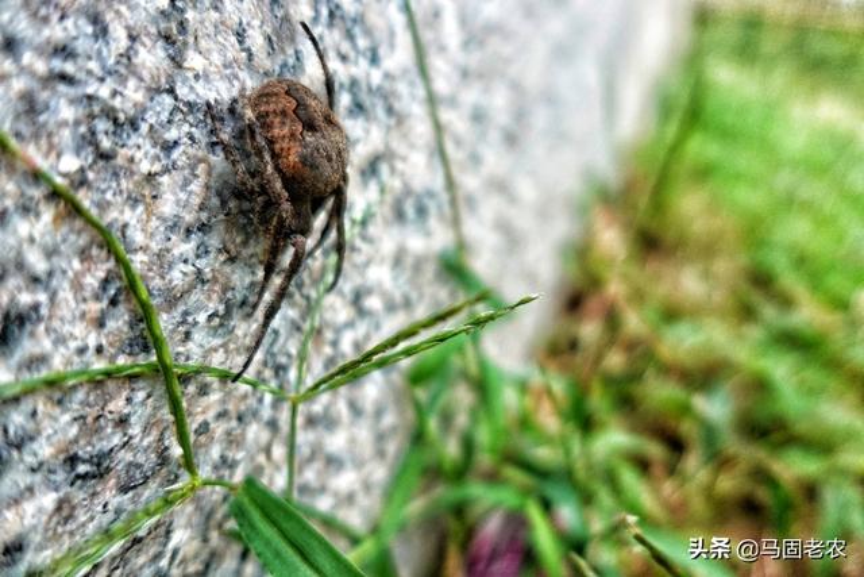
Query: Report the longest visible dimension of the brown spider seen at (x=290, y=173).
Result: Around 4.2 centimetres long.
